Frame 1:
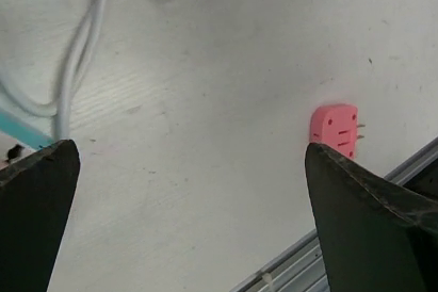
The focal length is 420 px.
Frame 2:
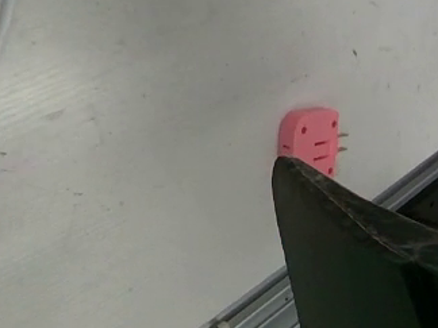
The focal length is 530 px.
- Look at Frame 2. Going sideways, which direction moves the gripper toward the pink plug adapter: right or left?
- right
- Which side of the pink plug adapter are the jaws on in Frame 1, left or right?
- left
